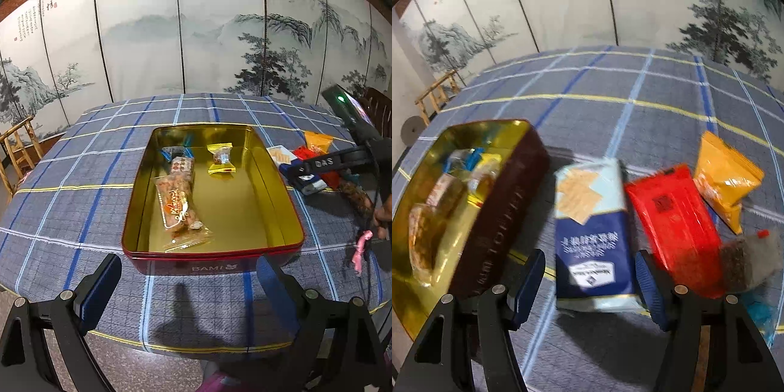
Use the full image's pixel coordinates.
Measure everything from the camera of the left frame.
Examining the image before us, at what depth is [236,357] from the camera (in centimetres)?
12.7

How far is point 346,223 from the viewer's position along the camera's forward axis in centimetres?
21.8

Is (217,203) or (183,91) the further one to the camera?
(183,91)

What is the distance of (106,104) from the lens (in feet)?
2.054

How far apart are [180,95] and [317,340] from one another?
0.717 meters

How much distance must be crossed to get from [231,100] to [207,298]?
0.585 meters

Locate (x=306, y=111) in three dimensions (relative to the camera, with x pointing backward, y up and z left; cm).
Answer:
(-54.0, 31.1, -40.4)

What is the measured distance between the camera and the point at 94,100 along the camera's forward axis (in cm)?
105.4

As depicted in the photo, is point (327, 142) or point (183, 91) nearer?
point (327, 142)

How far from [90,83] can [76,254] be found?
1.280 m

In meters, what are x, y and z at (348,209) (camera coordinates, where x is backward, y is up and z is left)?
(-0.236, -0.018, -0.257)

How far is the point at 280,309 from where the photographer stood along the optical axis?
74mm

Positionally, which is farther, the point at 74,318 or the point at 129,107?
the point at 129,107

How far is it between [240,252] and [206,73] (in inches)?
45.05

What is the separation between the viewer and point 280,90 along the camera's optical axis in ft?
3.303

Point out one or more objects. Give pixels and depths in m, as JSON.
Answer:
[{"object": "small gold-wrapped sweet", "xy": [221, 158], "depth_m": 0.283}]

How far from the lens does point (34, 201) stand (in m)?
0.266

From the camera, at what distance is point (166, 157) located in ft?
0.977
